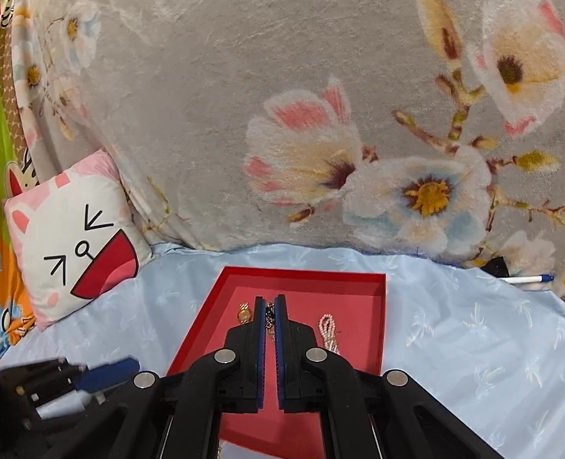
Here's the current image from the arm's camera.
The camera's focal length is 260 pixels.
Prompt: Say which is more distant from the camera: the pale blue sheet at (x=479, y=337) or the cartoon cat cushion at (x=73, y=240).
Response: The cartoon cat cushion

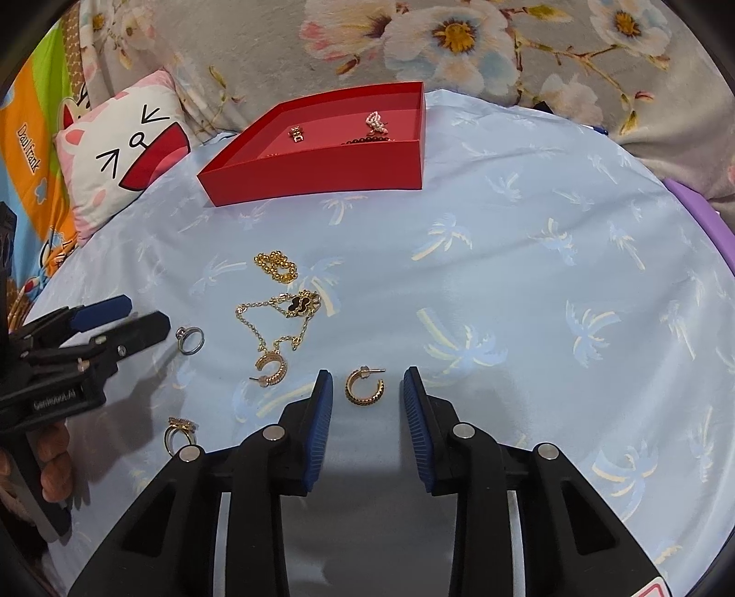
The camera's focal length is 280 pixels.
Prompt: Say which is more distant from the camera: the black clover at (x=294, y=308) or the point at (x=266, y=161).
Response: The point at (x=266, y=161)

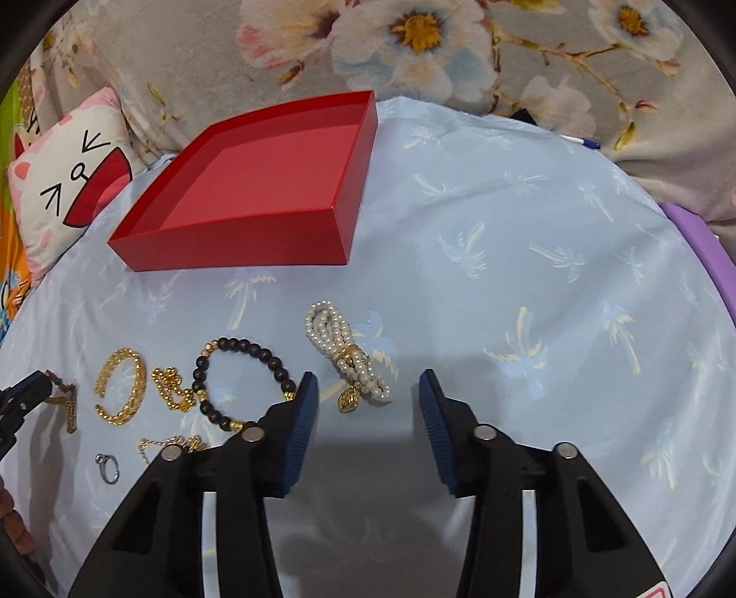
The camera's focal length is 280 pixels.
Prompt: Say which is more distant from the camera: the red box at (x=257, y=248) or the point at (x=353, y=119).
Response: The point at (x=353, y=119)

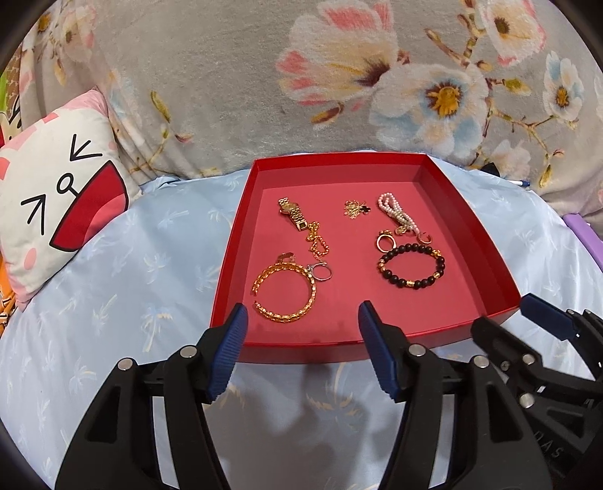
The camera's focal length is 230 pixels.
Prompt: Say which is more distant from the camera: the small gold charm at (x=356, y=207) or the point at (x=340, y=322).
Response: The small gold charm at (x=356, y=207)

